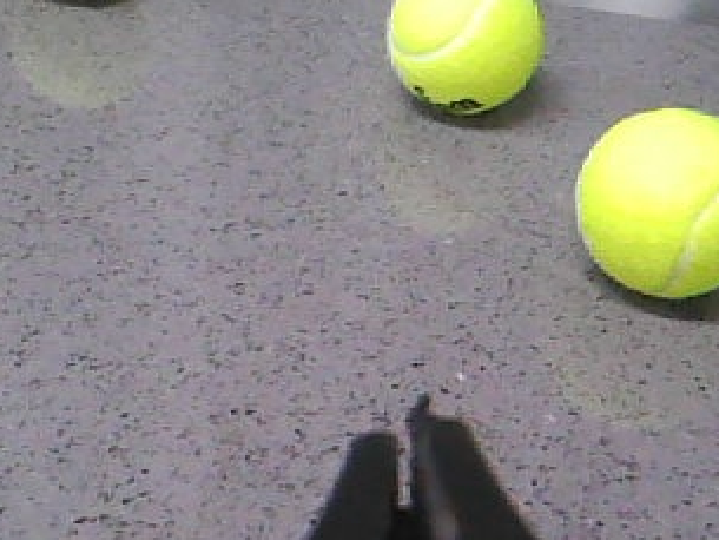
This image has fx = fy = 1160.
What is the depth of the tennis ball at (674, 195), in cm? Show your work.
Physical size ≈ 6.5 cm
Edges: (674, 109), (674, 298)
Apparent size = 298 - 109 = 189 px
Depth = focal length · physical size / apparent size = 1160 · 6.5 / 189 = 39.9 cm
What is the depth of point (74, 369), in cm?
36.1
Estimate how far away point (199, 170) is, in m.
0.46
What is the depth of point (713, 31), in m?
0.62
